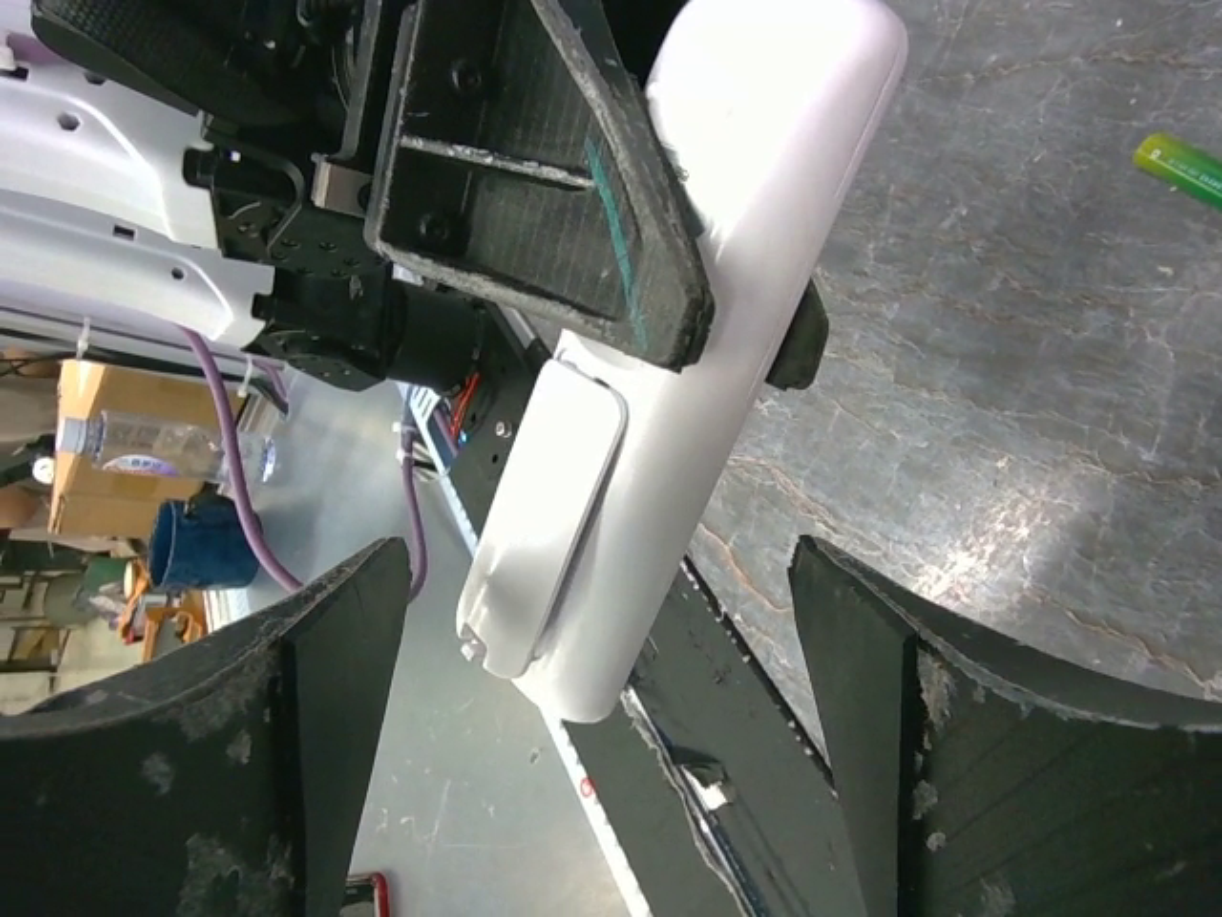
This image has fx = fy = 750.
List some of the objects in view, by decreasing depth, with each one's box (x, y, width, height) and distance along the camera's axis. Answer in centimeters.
1. cardboard box: [48, 361, 170, 178]; 84.7 cm
2. dark blue mug: [147, 495, 113, 97]; 70.8 cm
3. clear plastic bottle: [55, 411, 220, 72]; 68.4 cm

